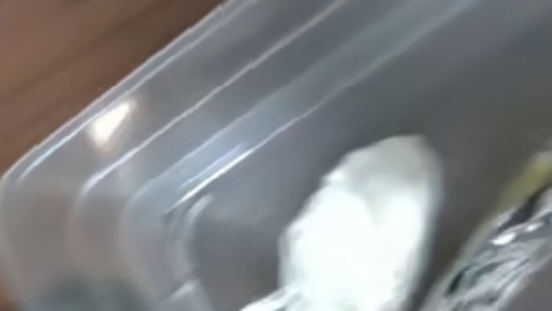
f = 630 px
What distance separates the tissue located at (347, 281) from the camera? Report lengths in centimetres.
=> ~22.0 cm
I'd like the distance from the camera to the surface at (270, 258). Report lengths in centimetres.
=> ~25.2 cm
Estimate how far from the lens the surface at (452, 54) is. Report lengths in centimetres.
=> ~25.6 cm
camera-to-surface at (297, 106) minus camera-to-surface at (354, 285)? Report lengths in centimetres.
=> ~4.5 cm
